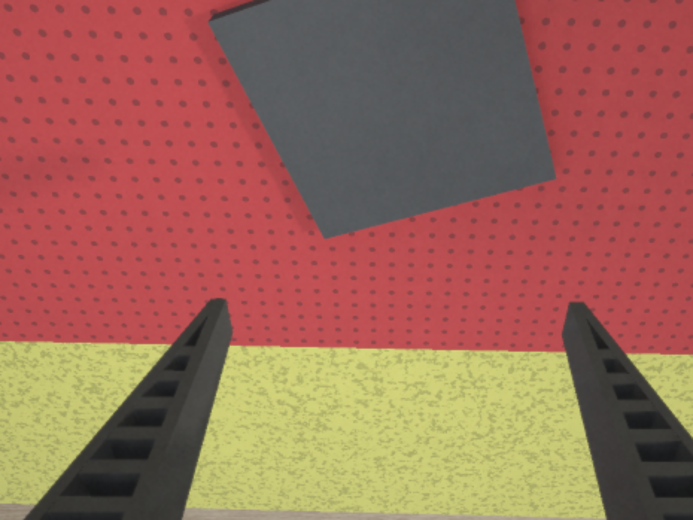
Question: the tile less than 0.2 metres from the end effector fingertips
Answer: yes

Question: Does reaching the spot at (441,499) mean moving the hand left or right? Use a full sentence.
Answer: To grasp the spot at (441,499), the jaws have to slide right.

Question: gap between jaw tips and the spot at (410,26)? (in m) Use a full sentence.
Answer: From the fingertips, the distance to the spot at (410,26) comes to 0.112 metres.

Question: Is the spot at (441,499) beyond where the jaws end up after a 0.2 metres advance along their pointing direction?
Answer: no

